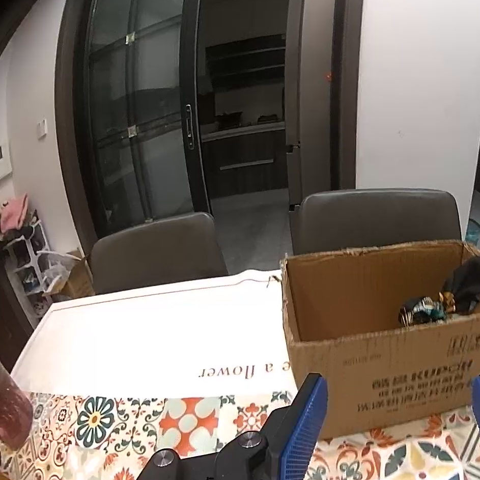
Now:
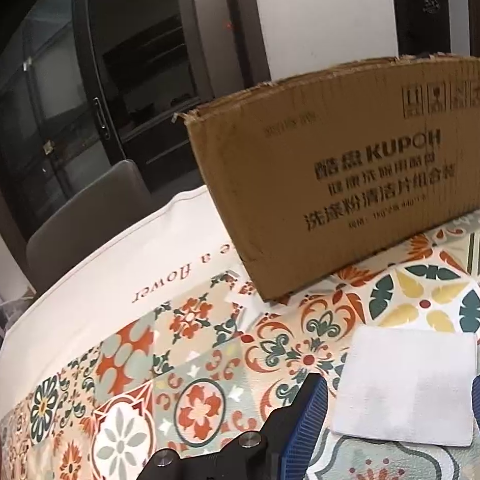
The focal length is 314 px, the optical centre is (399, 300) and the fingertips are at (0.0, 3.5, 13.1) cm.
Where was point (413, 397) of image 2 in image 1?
out of view
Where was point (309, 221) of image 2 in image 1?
[360, 407]
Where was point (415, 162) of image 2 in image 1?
[447, 379]
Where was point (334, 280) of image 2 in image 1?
[366, 437]
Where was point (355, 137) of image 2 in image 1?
[406, 368]
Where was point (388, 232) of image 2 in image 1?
[414, 413]
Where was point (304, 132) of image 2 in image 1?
[370, 364]
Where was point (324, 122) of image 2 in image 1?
[386, 359]
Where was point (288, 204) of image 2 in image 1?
[348, 399]
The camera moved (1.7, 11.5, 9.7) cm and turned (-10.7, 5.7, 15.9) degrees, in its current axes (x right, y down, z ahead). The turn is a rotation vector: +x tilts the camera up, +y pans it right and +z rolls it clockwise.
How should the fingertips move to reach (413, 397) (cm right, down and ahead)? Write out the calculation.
In image 1: out of view, so can't triangulate
Depth ≈ 17.6 cm
Right of the camera ≈ 0.8 cm
Down from the camera ≈ 5.7 cm
Offset = (right, down, depth) - fingertips = (0.8, 5.7, 17.6) - (0.0, 3.5, 13.1) = (0.8, 2.2, 4.5) cm
Between the fingers? no
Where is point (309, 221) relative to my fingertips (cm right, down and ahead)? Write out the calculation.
In image 1: (360, 407)
Lens distortion: too large to triangulate
Depth ≈ 20.6 cm
Right of the camera ≈ -6.2 cm
Down from the camera ≈ -5.5 cm
Offset = (right, down, depth) - fingertips = (-6.2, -5.5, 20.6) - (0.0, 3.5, 13.1) = (-6.2, -9.0, 7.5) cm
Between the fingers? no
